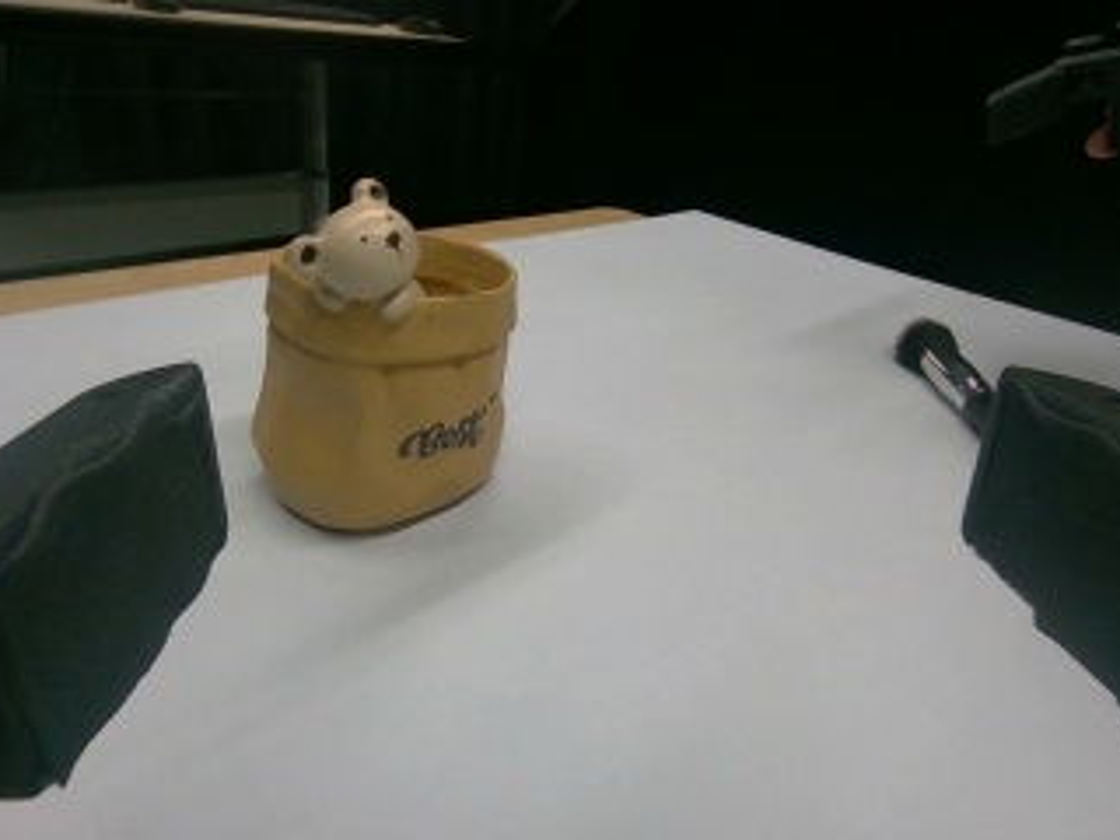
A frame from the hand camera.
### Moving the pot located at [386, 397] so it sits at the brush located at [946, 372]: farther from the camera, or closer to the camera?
farther

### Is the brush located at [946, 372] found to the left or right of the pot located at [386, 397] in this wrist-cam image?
right

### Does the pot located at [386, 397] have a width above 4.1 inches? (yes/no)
no

